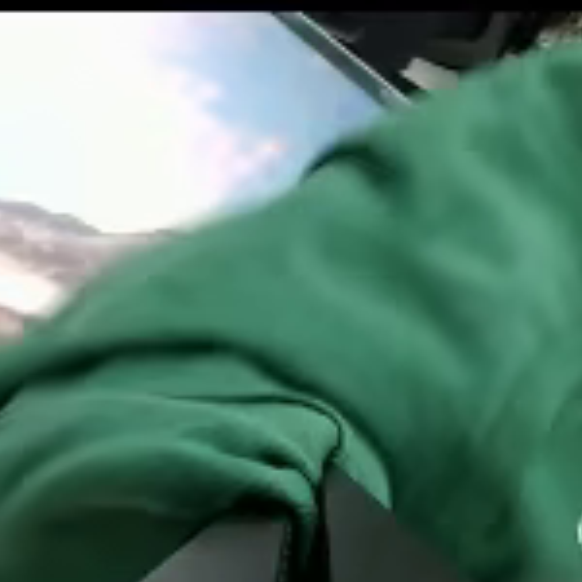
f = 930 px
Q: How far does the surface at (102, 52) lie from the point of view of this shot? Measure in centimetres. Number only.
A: 100.0
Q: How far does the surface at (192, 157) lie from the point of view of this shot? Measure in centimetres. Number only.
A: 96.3
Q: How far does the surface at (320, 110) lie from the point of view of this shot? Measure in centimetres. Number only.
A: 109.6
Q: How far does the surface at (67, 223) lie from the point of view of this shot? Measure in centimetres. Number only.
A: 84.2
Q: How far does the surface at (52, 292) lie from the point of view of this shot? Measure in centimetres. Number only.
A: 78.7
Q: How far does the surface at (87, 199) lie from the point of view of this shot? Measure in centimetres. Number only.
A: 86.8
